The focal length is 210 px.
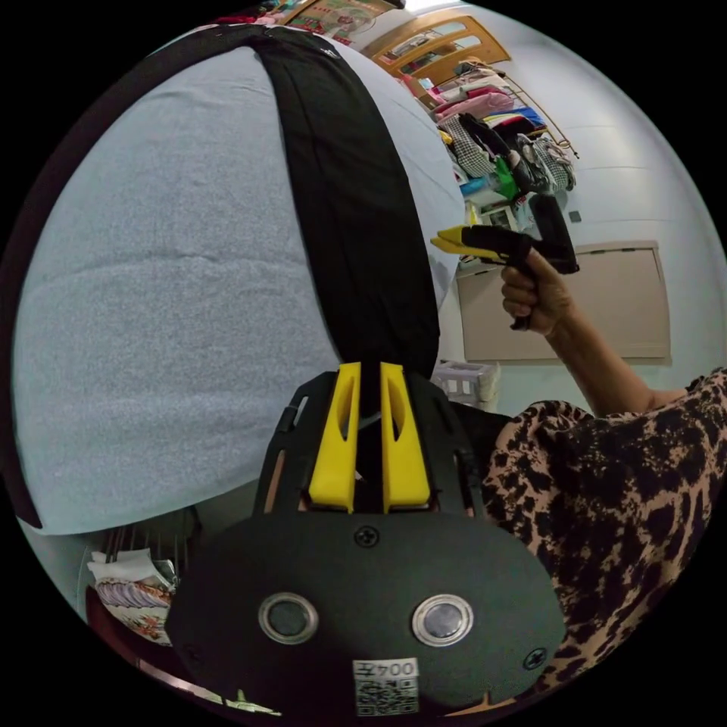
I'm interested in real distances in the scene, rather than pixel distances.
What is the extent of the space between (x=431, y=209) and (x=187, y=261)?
0.314 m

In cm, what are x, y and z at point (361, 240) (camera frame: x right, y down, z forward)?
(-0.4, -11.5, 17.0)

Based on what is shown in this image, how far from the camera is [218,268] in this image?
0.331 ft

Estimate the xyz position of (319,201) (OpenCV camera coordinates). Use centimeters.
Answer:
(-3.9, -14.0, 14.1)

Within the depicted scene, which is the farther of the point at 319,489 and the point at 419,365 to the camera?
the point at 419,365

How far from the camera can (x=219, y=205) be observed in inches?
3.70

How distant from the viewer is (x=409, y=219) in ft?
0.696

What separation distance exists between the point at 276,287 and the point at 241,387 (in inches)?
2.65

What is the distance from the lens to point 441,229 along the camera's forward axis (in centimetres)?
27.3

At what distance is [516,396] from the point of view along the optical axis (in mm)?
1536

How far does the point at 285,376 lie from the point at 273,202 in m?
0.128

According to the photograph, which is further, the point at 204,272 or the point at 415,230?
the point at 415,230

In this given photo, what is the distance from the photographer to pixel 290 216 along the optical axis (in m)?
0.128

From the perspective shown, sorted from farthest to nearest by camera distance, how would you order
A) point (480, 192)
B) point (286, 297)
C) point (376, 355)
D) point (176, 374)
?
1. point (480, 192)
2. point (376, 355)
3. point (286, 297)
4. point (176, 374)

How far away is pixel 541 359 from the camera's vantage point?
1.368 m

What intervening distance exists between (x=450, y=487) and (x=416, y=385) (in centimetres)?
5.3

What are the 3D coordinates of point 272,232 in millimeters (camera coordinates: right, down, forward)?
(-65, -95, 121)

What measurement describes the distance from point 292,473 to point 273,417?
0.234 ft

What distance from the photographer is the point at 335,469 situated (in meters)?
0.068

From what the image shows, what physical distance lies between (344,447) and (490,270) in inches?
81.82

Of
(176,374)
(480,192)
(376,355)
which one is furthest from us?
(480,192)

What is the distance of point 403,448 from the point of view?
75 millimetres

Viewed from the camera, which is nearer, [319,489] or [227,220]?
[319,489]
